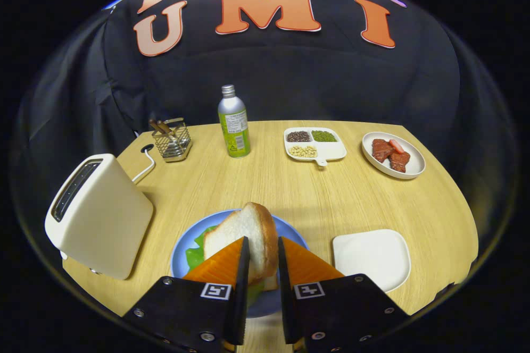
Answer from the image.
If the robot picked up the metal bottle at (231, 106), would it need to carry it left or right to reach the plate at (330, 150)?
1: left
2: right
2
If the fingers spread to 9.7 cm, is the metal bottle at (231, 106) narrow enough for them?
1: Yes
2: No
1
